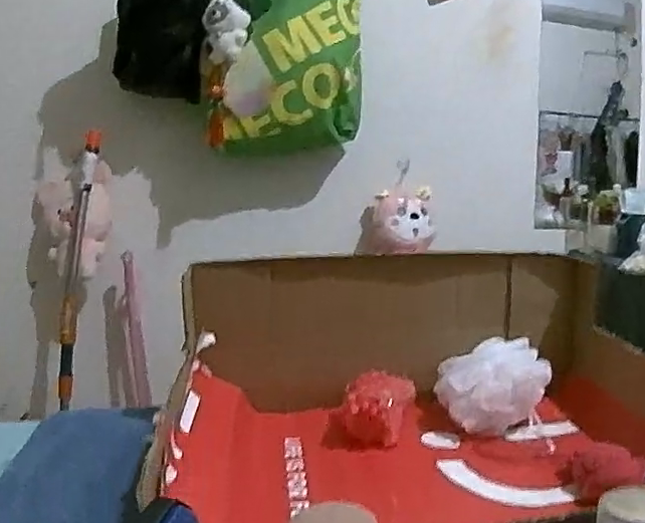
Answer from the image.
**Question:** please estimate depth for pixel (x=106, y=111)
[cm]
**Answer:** Close to 132.8 cm.

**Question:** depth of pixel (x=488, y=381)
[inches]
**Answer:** Estimated at 18.2 in.

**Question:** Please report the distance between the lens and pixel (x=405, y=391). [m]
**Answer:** About 0.470 m from the camera.

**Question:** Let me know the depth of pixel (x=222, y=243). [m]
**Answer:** That's 1.392 m.

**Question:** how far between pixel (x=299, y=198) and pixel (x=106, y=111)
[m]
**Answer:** About 0.492 m, straight-line.

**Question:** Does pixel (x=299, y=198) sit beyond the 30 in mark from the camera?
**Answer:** Yes.

